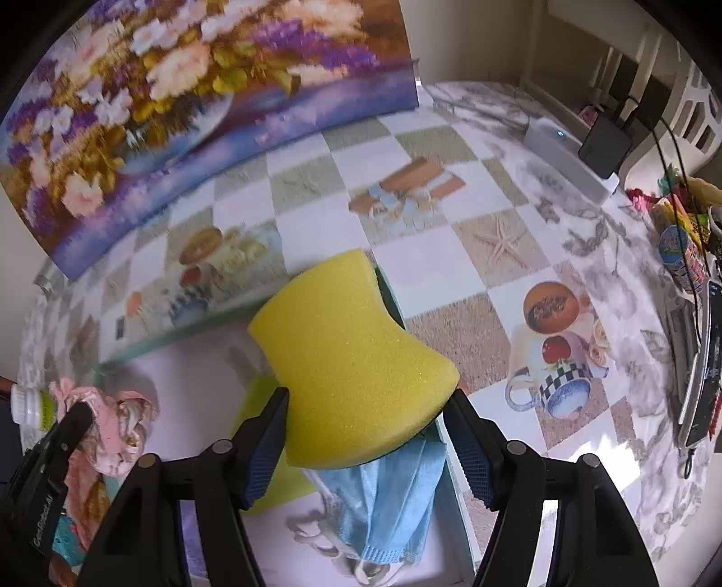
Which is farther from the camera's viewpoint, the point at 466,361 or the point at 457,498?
the point at 466,361

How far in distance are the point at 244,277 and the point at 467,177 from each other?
0.21 metres

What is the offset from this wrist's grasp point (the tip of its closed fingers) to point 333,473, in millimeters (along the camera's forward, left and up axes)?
(1, 18, -46)

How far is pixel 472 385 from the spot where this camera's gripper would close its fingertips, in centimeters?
7.7

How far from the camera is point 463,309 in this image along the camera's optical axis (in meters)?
0.18

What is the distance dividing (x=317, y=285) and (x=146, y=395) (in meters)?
0.20

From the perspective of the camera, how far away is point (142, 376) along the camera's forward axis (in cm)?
18.9

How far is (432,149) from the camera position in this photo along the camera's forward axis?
0.23 m

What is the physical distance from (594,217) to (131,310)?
0.49m

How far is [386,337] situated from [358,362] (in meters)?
0.01

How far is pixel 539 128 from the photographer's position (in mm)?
201

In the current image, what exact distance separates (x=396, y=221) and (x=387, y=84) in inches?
7.29

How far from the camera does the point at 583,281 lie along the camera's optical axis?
0.574ft

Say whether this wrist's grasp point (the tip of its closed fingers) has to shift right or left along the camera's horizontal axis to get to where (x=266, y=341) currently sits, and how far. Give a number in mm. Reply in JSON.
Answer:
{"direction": "left", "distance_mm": 50}

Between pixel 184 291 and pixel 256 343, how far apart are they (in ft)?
0.33

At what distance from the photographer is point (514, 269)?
0.608ft

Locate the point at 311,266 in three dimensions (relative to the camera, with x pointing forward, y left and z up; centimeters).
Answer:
(20.3, 4.1, 3.9)

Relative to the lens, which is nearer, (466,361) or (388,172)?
(466,361)

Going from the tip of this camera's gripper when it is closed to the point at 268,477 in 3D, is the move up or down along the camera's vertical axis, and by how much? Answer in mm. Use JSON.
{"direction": "down", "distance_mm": 18}

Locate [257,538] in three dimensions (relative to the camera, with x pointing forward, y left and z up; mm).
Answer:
(142, 78, -159)

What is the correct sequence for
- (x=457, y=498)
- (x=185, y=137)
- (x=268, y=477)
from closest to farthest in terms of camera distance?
1. (x=268, y=477)
2. (x=457, y=498)
3. (x=185, y=137)

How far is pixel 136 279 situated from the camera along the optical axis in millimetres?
230

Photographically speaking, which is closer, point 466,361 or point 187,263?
point 466,361

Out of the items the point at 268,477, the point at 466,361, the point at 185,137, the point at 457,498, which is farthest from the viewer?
the point at 185,137

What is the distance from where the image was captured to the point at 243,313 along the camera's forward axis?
0.19 meters

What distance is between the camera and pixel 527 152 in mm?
222

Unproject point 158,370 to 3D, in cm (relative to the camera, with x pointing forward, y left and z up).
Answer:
(18.9, 18.2, -4.5)
